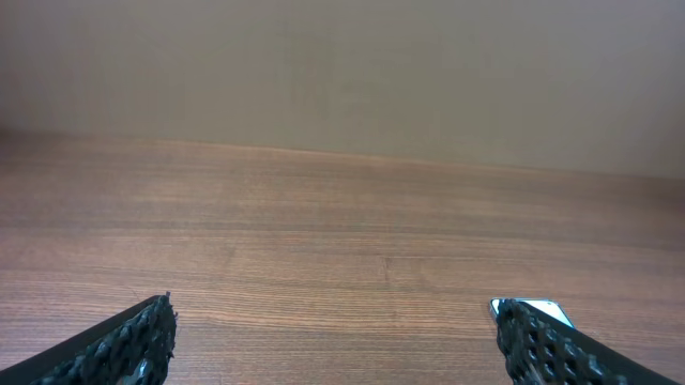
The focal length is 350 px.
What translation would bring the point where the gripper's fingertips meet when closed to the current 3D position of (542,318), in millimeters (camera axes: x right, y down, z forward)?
(48, -4, -14)

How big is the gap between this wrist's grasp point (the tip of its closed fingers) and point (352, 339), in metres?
0.216

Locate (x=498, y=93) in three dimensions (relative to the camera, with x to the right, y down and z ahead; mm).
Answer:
(264, -171, 589)

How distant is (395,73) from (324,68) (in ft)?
0.377

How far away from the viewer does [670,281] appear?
40.3 cm

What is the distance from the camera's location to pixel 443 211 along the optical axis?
48.9 centimetres

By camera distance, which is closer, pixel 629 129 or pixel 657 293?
pixel 657 293

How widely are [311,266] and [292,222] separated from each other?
0.082 metres

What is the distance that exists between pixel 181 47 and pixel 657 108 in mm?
820

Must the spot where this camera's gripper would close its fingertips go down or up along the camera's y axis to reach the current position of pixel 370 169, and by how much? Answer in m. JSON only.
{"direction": "up", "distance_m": 0.074}

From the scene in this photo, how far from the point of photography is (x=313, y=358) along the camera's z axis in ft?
0.897

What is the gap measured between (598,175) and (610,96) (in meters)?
0.151

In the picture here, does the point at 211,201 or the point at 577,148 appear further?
the point at 577,148

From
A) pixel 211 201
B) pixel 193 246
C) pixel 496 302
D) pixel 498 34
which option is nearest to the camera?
pixel 496 302

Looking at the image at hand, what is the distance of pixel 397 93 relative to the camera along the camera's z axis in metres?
0.582

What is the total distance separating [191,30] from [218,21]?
1.78 inches

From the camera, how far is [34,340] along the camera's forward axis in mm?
264

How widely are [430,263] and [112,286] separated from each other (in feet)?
1.043

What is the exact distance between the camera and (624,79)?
0.585m

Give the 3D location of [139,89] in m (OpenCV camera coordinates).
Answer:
(-0.332, -0.170, 0.560)

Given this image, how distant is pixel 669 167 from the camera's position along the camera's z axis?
681 millimetres

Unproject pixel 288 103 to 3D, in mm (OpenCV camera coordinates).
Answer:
(-92, -152, 582)

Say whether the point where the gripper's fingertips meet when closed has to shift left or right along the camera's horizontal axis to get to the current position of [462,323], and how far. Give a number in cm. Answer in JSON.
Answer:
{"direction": "right", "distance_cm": 11.1}

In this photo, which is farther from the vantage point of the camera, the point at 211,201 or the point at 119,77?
the point at 119,77

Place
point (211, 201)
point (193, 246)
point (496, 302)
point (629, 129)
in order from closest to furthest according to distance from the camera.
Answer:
point (496, 302) < point (193, 246) < point (211, 201) < point (629, 129)

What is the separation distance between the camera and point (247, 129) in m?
0.604

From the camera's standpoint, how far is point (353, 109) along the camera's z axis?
23.37 inches
